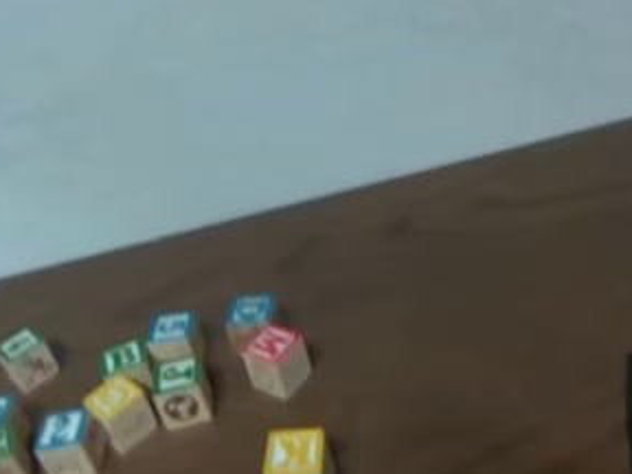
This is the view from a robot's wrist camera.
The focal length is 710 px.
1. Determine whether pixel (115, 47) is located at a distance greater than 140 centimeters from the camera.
no
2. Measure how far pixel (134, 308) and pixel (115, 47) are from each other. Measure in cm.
That's roughly 21.3 centimeters.
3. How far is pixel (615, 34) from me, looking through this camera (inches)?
Maybe 24.7 inches.
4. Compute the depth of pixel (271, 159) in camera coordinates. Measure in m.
I'd say 0.632 meters.
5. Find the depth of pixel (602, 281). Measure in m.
It's 0.487 meters away.
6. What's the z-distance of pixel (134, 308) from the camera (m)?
Depth: 0.566 meters.
